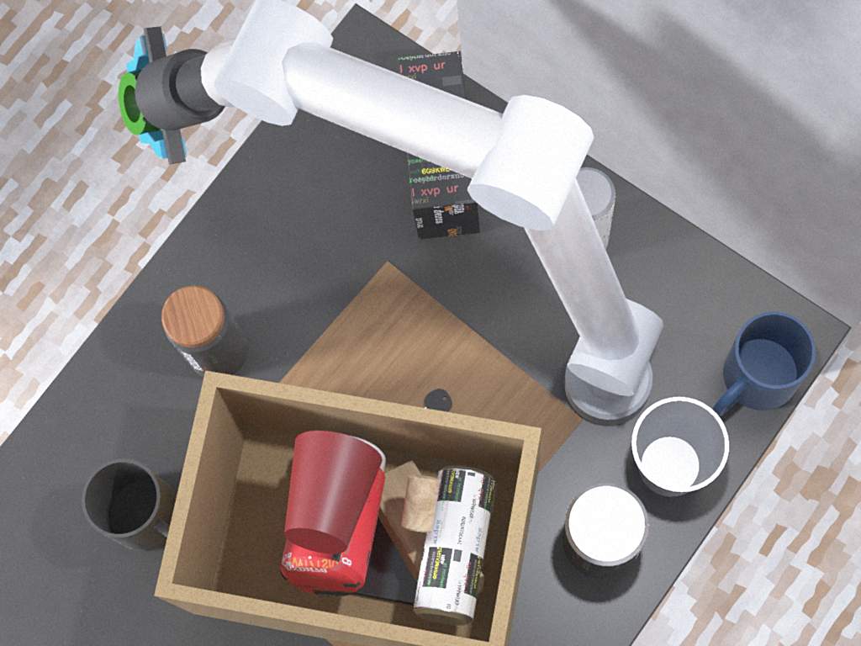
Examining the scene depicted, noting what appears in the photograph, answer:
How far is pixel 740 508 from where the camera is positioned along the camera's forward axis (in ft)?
7.543

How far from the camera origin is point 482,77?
2195 mm

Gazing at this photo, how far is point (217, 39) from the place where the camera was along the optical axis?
8.335ft

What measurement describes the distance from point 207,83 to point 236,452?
0.452m

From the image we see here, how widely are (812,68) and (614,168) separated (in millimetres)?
606

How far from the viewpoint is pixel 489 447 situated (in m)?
1.456

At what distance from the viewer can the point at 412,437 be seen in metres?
1.479

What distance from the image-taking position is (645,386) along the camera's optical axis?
153.6 cm

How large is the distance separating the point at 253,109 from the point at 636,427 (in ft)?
1.588

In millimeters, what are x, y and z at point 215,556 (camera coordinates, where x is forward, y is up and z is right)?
(1532, -222, -204)

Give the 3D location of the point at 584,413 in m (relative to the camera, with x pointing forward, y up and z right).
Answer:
(1.542, -0.086, 0.148)

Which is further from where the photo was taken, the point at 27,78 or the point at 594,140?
the point at 27,78

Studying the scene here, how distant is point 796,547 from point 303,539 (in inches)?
43.52

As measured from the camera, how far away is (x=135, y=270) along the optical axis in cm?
244.6

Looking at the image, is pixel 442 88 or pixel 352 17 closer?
pixel 442 88

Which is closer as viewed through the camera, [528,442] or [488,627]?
[528,442]

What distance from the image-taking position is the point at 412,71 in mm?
1573
